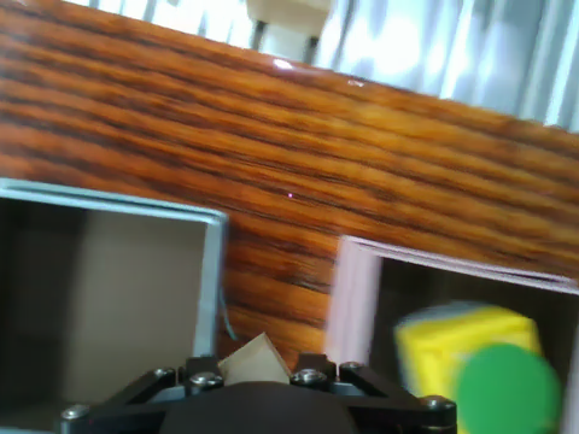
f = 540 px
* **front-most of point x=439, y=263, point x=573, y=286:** Point x=439, y=263
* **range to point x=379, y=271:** 15 inches
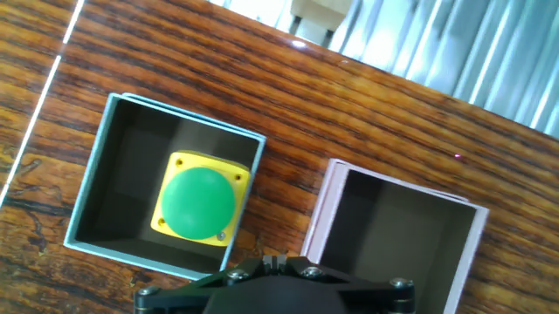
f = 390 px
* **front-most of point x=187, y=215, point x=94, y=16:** Point x=187, y=215
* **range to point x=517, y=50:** 18 inches
